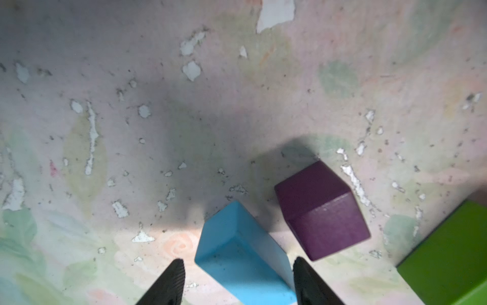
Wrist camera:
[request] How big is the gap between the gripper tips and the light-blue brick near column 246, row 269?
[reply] about 1.1 centimetres
